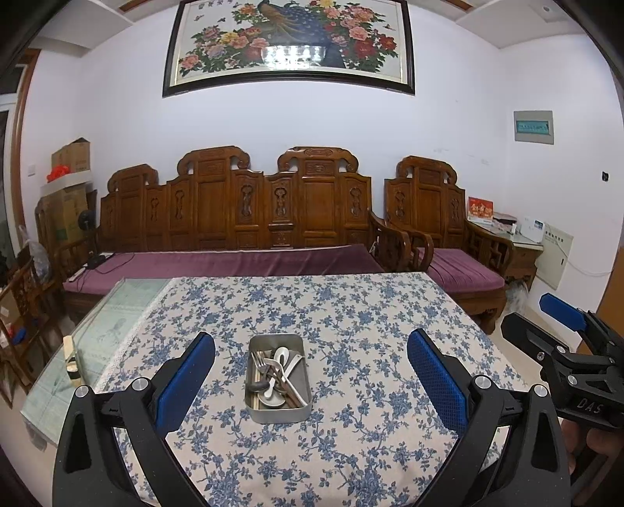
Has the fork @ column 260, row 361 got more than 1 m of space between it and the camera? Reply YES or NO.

NO

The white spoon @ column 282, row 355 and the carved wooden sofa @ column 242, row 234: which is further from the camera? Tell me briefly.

It's the carved wooden sofa.

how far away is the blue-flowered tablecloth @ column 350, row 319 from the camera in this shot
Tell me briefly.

Roughly 0.686 m.

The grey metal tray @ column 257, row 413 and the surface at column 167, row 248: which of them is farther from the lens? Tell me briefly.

The farther one is the surface at column 167, row 248.

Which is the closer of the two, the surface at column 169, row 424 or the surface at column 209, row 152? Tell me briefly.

The surface at column 169, row 424 is closer to the camera.

